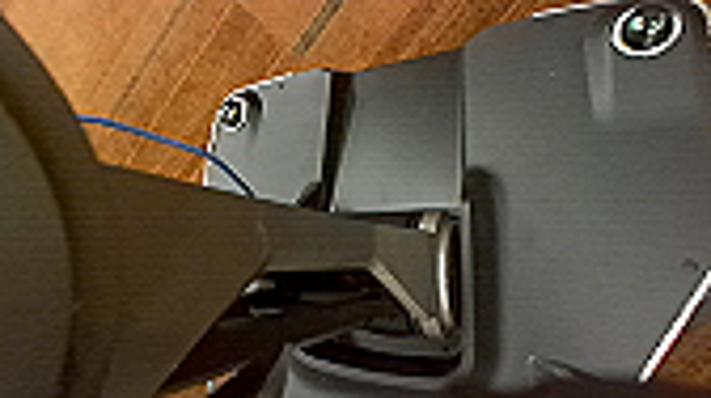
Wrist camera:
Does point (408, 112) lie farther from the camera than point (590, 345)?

Yes

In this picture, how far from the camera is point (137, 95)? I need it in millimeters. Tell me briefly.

Close to 1136 millimetres.

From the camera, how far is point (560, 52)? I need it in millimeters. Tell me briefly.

That's 413 millimetres.

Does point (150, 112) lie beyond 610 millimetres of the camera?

Yes

